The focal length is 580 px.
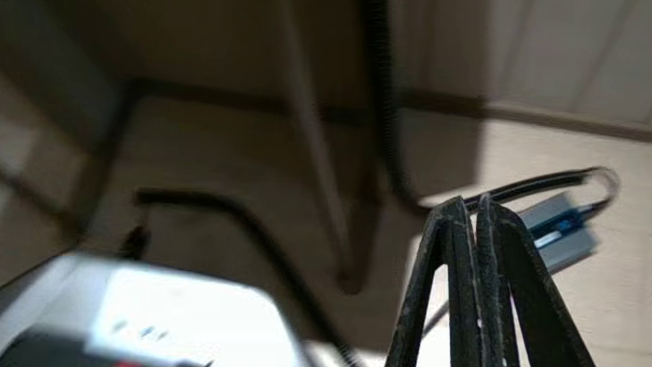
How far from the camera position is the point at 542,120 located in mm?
1037

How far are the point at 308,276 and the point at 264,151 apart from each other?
0.26 m

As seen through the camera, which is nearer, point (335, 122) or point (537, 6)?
point (537, 6)

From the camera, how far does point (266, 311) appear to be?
2.246 feet

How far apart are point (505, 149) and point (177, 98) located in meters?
0.64

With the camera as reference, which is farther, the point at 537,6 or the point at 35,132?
the point at 35,132

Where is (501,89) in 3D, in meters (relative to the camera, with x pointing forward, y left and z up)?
(1.013, -0.316, 0.170)

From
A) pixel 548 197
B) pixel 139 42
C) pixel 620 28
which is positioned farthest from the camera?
pixel 139 42

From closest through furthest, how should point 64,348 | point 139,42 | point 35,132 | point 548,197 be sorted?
point 64,348
point 548,197
point 139,42
point 35,132

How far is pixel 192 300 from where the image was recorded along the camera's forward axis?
0.70 metres

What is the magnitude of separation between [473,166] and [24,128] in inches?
34.03

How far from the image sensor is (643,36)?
797mm

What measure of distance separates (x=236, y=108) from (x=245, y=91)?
0.04 m

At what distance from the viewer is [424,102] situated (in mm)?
1076

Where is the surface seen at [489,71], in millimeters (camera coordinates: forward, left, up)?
(978, -284, 194)

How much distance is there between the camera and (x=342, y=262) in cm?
102.0

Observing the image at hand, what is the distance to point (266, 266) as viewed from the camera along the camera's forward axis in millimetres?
1040

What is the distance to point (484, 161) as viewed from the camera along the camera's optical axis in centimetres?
101.4

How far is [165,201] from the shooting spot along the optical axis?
1122mm

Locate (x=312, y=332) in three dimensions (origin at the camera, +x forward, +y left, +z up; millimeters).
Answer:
(981, 19, -253)

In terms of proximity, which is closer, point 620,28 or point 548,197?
point 620,28

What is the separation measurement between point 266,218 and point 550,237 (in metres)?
0.50

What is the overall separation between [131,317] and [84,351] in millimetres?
65
